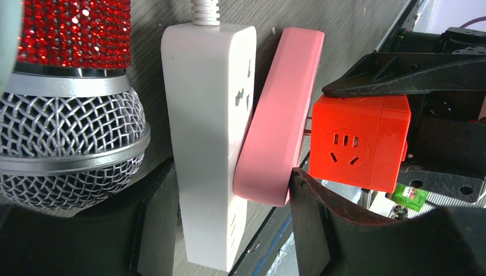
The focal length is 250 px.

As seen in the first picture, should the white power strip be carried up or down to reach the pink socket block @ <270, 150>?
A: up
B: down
B
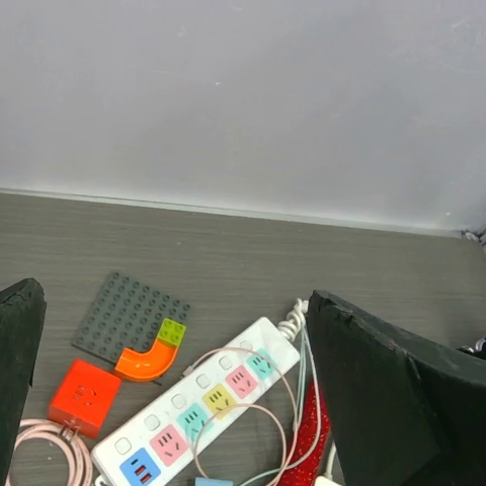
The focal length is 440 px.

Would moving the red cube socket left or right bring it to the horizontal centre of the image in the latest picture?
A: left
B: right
B
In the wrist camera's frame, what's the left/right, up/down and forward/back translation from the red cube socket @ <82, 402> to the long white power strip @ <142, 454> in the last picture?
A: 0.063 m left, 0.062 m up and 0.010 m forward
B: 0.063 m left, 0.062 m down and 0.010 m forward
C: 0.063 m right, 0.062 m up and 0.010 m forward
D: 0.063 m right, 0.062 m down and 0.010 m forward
D
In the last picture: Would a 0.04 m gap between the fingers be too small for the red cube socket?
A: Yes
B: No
A
